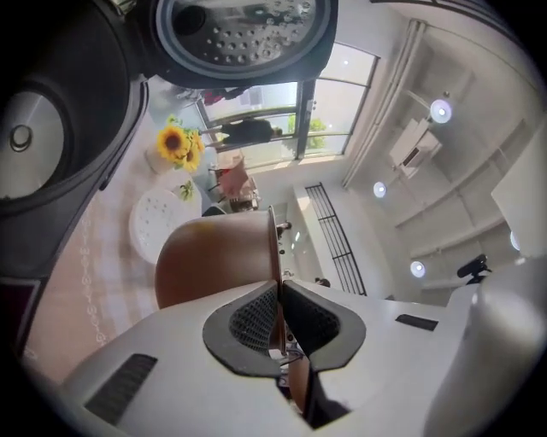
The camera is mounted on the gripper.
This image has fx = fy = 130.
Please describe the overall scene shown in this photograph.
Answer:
A gripper with dark jaws is positioned at a brown container beside a table covered with a pale patterned cloth, on which there are yellow sunflowers and a white perforated tray. A black cooking appliance is at the left. The background shows a bright interior with large windows, white walls and ceiling lights.
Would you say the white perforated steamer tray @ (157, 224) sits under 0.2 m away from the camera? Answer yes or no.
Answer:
No
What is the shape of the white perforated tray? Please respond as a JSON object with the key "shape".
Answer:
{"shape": "round"}
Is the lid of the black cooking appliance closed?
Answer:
No, the lid is open.
